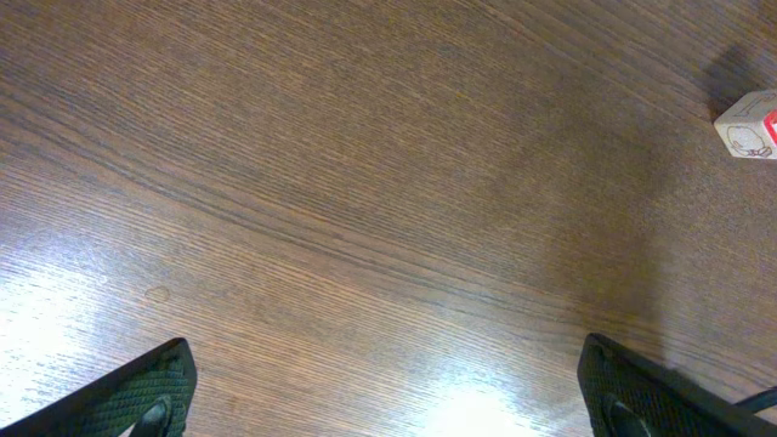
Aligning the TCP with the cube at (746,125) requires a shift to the right.
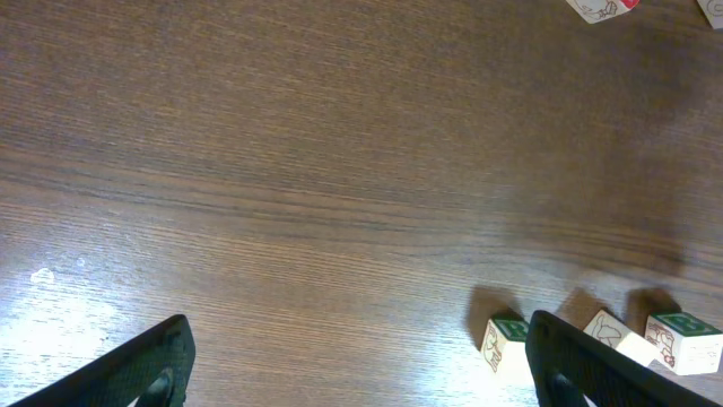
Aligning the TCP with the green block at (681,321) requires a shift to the right.
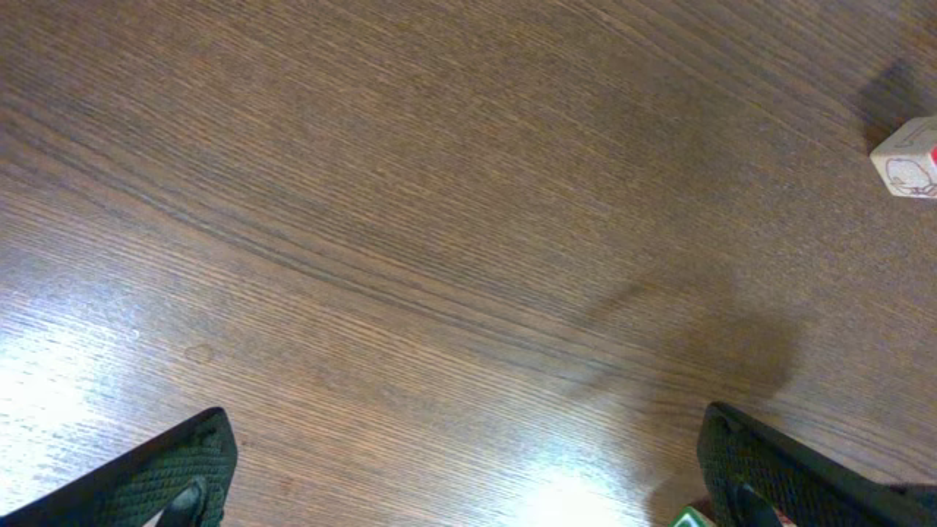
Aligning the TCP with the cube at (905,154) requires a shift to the right.
